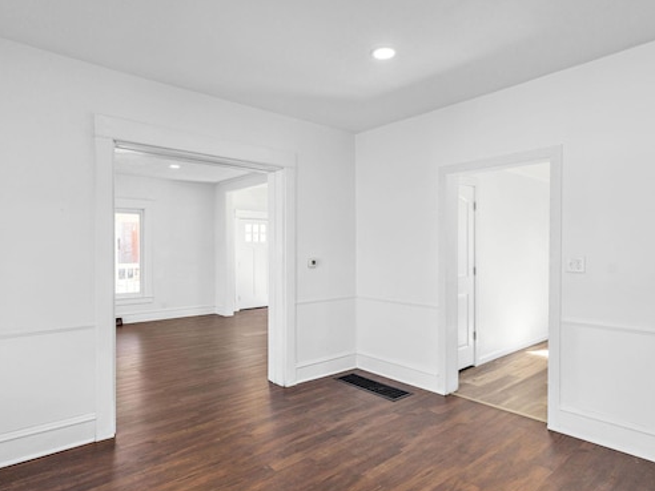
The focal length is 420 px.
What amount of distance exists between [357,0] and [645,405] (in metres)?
3.09

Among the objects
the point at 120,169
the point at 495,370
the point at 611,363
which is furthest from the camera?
the point at 120,169

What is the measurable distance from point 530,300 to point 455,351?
2210mm

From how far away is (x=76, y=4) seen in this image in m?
2.27

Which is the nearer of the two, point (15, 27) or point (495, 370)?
point (15, 27)

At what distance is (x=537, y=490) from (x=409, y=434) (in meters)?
0.91

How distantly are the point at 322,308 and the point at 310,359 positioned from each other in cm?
55

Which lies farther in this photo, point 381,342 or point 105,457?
point 381,342

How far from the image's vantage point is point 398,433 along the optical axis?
10.2ft

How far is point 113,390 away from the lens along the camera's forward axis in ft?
9.86

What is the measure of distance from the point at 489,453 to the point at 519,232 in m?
3.39

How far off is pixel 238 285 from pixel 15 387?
653 centimetres

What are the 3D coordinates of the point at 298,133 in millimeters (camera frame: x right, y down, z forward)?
(-292, -1121, 4255)

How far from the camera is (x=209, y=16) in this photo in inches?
94.3

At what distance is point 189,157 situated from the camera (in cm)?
352

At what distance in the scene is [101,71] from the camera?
3012 millimetres

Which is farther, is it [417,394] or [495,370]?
[495,370]

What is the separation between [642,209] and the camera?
9.29 feet

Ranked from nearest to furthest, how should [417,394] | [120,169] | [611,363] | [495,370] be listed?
[611,363] → [417,394] → [495,370] → [120,169]

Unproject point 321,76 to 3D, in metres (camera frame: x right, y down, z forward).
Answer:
(-0.05, -1.28, 3.24)

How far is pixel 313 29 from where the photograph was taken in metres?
2.56

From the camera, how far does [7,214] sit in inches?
103

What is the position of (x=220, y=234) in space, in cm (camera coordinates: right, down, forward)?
(-217, -21, 844)
